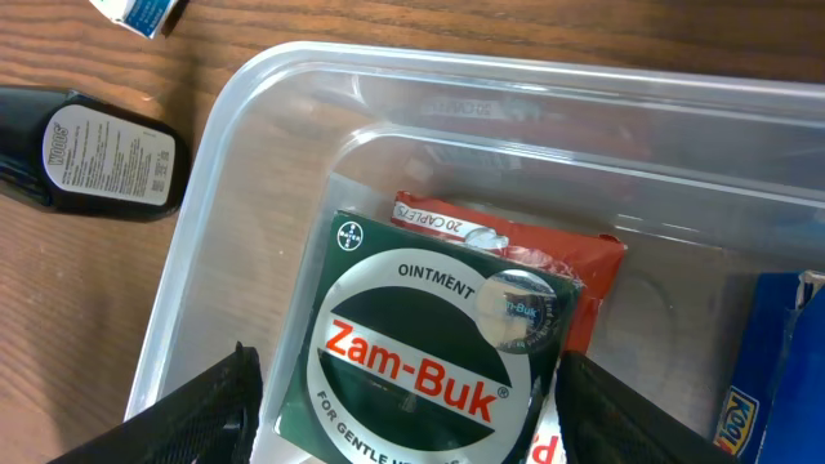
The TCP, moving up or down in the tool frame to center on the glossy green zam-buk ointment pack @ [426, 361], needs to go 0.4 centimeters up.
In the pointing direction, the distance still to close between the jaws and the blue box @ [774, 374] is 0.9 centimeters.
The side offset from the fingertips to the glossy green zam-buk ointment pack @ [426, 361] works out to 0.4 centimeters right.
